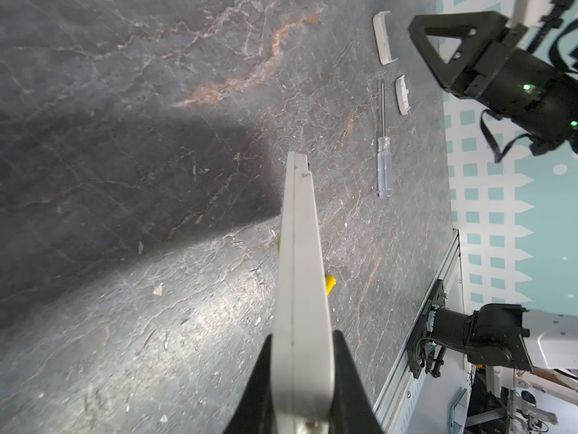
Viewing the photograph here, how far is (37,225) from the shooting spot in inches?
4.19

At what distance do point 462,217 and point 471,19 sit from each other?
53.0 centimetres

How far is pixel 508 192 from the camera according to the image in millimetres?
543

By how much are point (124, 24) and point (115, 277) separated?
117 mm

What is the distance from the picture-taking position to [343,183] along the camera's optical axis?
260 millimetres

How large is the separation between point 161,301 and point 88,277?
35 mm

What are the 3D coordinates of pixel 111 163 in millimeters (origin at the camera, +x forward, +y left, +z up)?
(122, 86, 25)

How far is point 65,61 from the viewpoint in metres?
0.110

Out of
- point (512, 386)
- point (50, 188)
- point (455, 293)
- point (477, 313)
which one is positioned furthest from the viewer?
point (512, 386)

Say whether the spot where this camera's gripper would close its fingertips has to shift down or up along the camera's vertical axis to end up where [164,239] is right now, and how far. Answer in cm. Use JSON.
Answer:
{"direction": "up", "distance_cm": 3.7}

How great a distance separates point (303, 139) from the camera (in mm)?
214

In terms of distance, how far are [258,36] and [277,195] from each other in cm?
11.1

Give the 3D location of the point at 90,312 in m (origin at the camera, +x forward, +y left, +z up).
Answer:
(0.119, 0.092, -0.041)

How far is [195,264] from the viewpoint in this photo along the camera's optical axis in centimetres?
15.1

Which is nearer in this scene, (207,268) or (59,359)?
(59,359)

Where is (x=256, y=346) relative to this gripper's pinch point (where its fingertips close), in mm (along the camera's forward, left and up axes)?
(89, 28, -41)

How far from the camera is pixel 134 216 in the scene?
0.129 metres

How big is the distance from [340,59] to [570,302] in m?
0.759

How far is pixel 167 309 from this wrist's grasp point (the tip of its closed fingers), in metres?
0.086

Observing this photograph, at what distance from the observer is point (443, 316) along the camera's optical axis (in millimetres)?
431

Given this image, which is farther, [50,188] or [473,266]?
[473,266]

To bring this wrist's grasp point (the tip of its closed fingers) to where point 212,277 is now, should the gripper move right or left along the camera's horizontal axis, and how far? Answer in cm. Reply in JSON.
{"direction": "left", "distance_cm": 5.3}

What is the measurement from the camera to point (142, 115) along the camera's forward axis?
130mm

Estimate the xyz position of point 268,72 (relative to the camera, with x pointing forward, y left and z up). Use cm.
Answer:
(18.5, 1.5, 10.4)

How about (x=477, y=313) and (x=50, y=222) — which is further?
(x=477, y=313)

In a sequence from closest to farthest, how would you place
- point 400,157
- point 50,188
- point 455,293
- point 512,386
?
point 50,188, point 400,157, point 455,293, point 512,386

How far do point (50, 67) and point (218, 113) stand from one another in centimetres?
7.6
